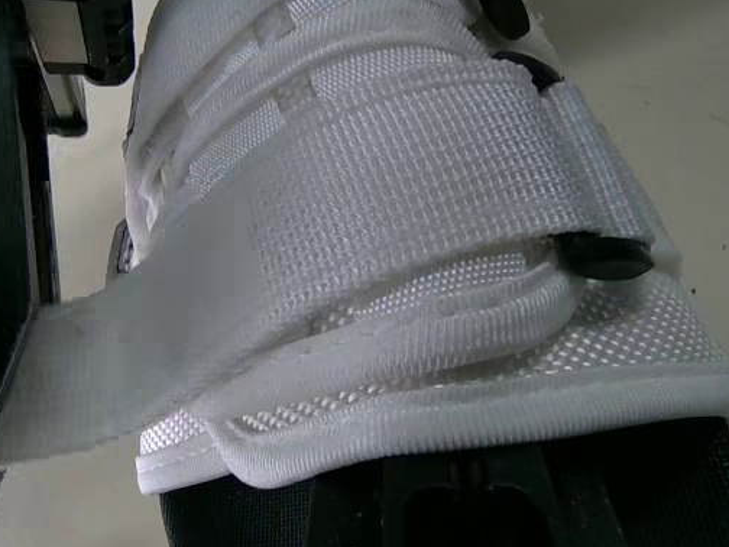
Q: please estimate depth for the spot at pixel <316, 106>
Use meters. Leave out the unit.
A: 0.073
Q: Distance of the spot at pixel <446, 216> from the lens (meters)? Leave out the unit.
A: 0.062
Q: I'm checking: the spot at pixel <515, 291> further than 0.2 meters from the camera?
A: No
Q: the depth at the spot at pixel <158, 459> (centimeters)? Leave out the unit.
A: 8.5
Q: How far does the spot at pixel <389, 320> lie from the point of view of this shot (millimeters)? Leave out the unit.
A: 60
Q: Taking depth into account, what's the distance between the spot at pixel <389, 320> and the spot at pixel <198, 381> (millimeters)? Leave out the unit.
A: 26
